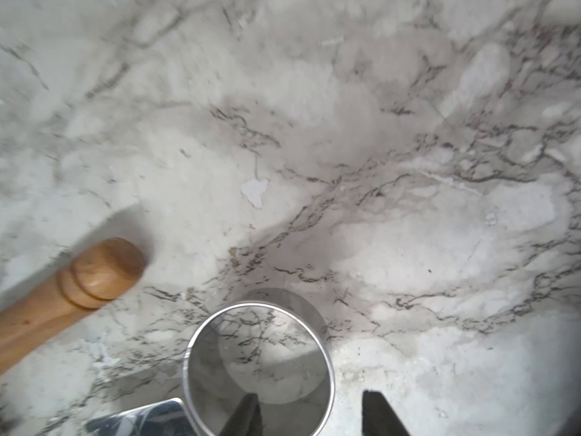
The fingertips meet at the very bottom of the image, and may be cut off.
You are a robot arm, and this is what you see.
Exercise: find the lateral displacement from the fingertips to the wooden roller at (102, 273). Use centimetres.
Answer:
left by 10.1
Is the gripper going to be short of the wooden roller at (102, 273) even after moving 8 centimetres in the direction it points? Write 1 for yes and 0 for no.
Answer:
0
